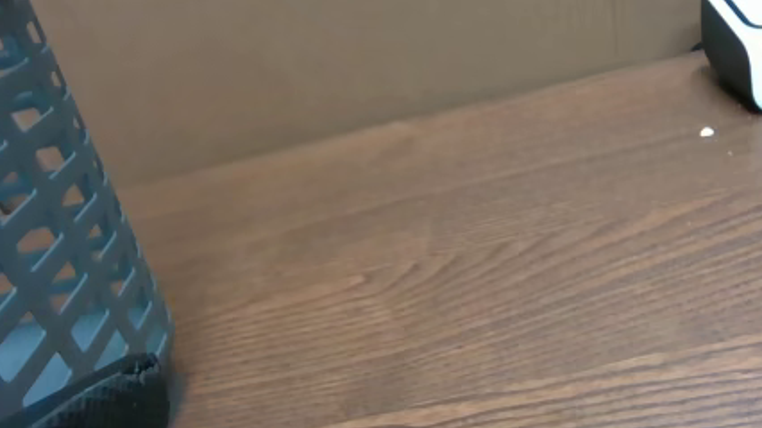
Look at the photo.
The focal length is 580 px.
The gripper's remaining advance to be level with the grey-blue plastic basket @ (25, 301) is 4 inches.
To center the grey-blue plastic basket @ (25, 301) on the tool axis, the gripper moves 7 inches left and 3 inches down.
